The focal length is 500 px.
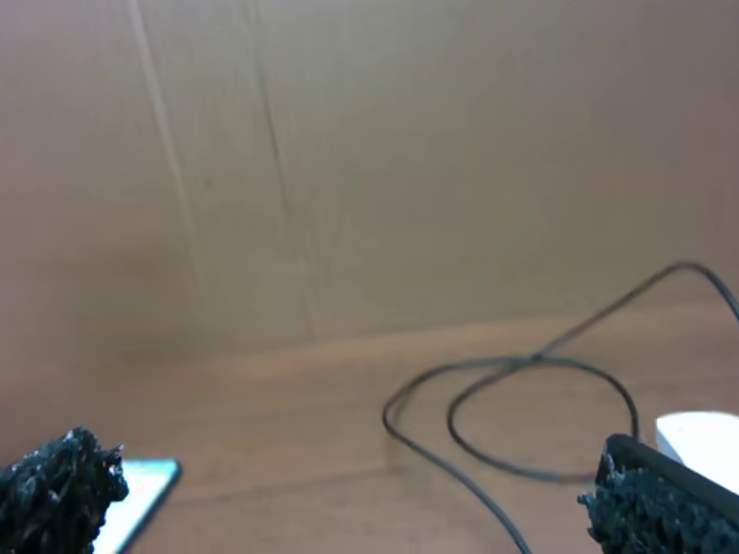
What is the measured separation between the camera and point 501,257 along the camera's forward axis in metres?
0.61

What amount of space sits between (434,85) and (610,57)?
0.19 metres

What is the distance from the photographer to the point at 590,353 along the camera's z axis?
20.82 inches

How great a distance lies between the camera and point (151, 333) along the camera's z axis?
27.46 inches

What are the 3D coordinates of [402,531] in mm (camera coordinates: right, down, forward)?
(23, 177, 347)

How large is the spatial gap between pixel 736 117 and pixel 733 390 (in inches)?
11.77

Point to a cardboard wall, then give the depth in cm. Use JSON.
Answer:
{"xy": [408, 154], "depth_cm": 58.5}

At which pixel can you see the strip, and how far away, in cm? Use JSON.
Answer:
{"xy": [732, 448], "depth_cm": 29.9}

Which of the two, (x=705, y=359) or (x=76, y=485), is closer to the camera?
(x=76, y=485)

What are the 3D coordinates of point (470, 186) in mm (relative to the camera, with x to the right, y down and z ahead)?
(118, -106, 589)

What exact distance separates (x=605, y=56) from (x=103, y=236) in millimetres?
646

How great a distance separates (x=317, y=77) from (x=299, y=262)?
0.22 m

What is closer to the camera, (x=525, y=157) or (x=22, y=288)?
(x=525, y=157)

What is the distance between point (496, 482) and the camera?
377 mm

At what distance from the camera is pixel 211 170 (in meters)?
0.61

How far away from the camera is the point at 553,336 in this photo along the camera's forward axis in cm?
57.4

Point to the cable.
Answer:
(535,360)

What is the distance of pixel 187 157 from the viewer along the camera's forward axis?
24.13 inches

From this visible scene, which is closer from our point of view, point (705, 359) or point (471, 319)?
point (705, 359)

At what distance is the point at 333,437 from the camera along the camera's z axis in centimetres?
46.1
